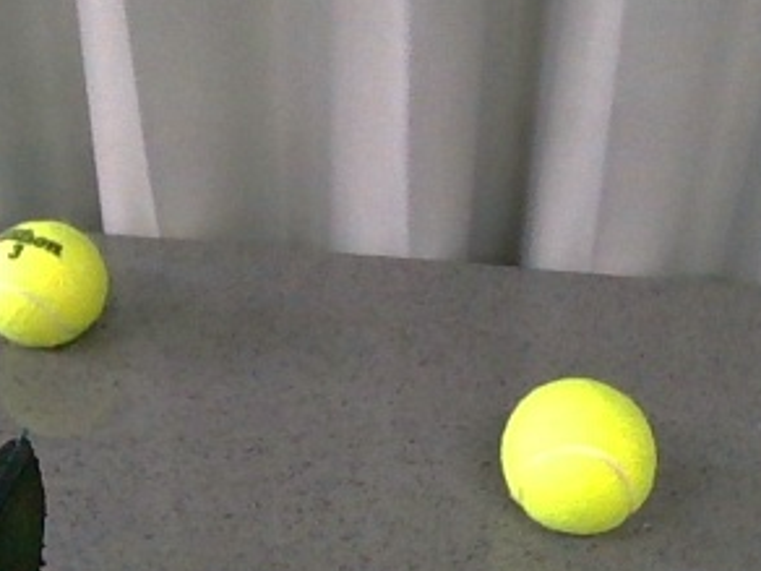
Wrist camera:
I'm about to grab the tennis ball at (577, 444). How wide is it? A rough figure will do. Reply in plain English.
Width-wise, the tennis ball at (577, 444) comes in at 67 mm.
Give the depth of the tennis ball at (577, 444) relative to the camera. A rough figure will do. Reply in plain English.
From where the picture was taken, the tennis ball at (577, 444) is about 445 mm away.
